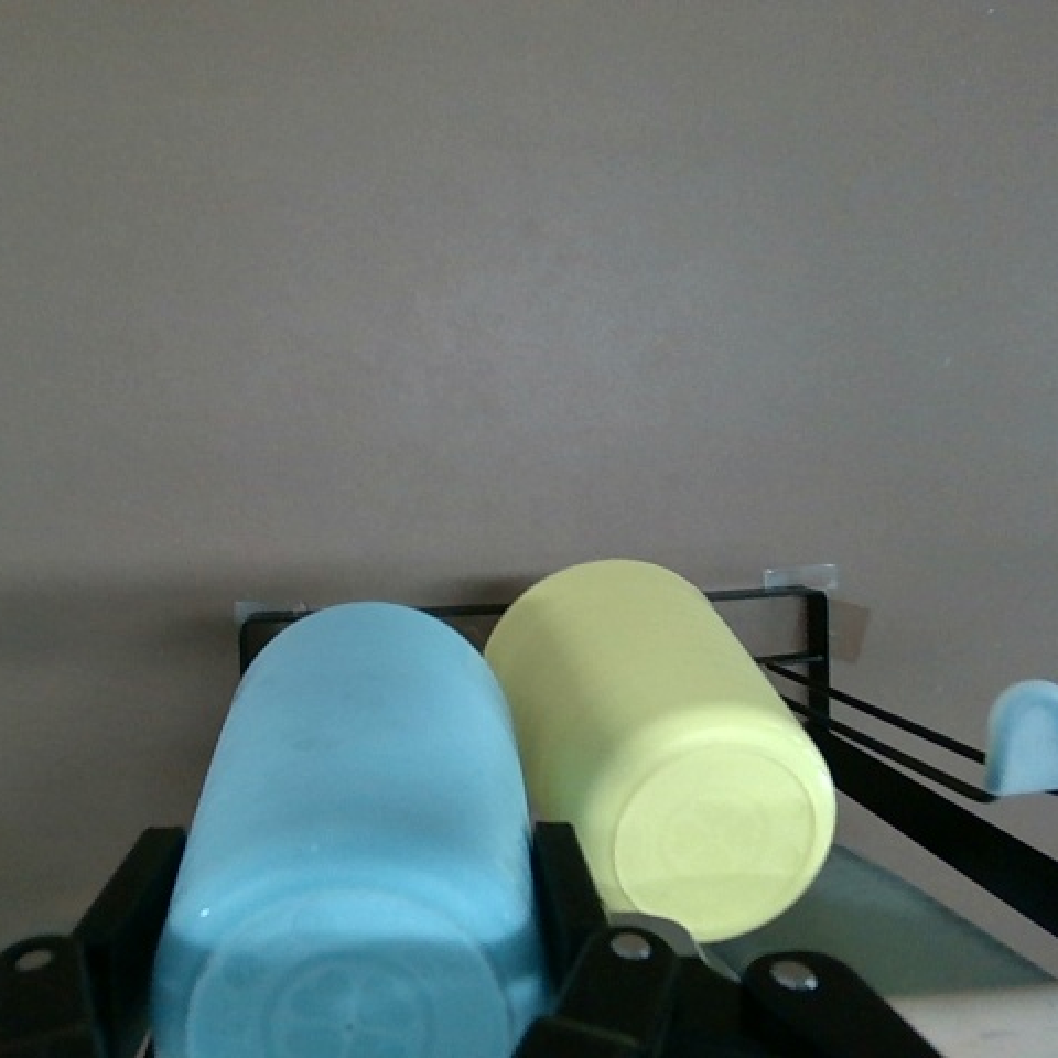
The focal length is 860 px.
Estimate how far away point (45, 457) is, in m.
0.32
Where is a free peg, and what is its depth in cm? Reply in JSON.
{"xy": [1037, 735], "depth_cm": 18.6}
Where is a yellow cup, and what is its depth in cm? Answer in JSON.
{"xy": [662, 739], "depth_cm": 17.7}
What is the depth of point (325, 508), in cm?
32.6
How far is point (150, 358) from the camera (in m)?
0.32
